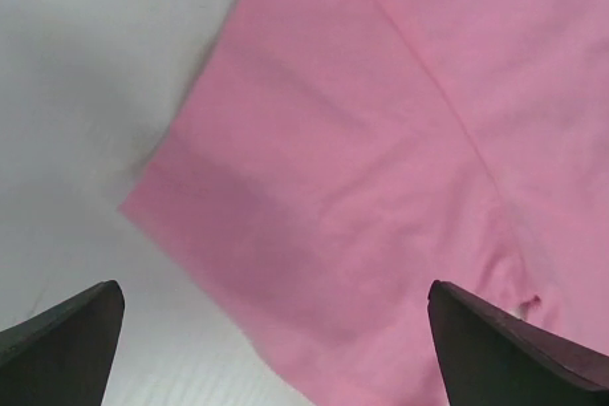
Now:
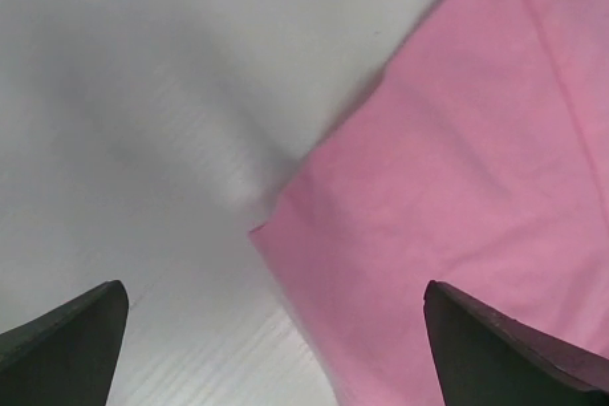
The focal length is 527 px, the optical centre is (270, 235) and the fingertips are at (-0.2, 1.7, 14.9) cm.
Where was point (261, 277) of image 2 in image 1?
[143, 246]
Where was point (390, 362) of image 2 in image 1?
[288, 301]
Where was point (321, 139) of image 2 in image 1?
[177, 110]
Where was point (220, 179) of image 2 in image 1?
[85, 164]
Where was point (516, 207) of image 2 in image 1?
[377, 136]
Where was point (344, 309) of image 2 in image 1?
[231, 261]
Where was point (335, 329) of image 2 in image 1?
[226, 281]
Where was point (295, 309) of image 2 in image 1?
[182, 270]
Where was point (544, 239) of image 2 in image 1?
[411, 160]
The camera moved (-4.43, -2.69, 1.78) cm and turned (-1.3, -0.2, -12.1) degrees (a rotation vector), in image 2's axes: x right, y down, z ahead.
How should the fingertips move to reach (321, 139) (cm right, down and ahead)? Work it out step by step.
Same point in image 1: (177, 110)
Lens distortion: small
With the camera's turn undone = (177, 110) rotated by (1.3, 0.2, 12.1) degrees = (208, 81)
Disparity in x = 208 - 321 = -113 px
Pixels from centre = 208 - 270 = -62 px
Depth = (focal length · move right - pixels from centre · move ahead) / disparity = (527 · (-4.43) - (-62) · 1.78) / (-113) = (-2334.61 - (-110.36)) / (-113) = -2224.25 / (-113) = 19.7 cm
Right of the camera = (x - centre x) · depth / focal length = (321 - 270) · 19.7 / 527 = 1.9 cm
Down from the camera = (y - centre y) · depth / focal length = (139 - 235) · 19.7 / 527 = -3.6 cm
From the fingertips = (right, down, depth) - fingertips = (1.9, -3.6, 19.7) - (-0.2, 1.7, 14.9) = (2.1, -5.3, 4.8) cm
Between the fingers? no
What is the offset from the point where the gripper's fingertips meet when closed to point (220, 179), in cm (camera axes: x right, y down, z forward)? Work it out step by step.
Same point in image 1: (85, 164)
Lens distortion: small
With the camera's turn undone = (85, 164) rotated by (1.3, 0.2, 12.1) degrees = (107, 115)
Disparity in x = 107 - 220 = -113 px
Pixels from centre = 107 - 270 = -163 px
Depth = (focal length · move right - pixels from centre · move ahead) / disparity = (527 · (-4.43) - (-163) · 1.78) / (-113) = (-2334.61 - (-290.14)) / (-113) = -2044.47 / (-113) = 18.1 cm
Right of the camera = (x - centre x) · depth / focal length = (220 - 270) · 18.1 / 527 = -1.7 cm
Down from the camera = (y - centre y) · depth / focal length = (179 - 235) · 18.1 / 527 = -1.9 cm
From the fingertips = (right, down, depth) - fingertips = (-1.7, -1.9, 18.1) - (-0.2, 1.7, 14.9) = (-1.5, -3.6, 3.2) cm
Between the fingers? no
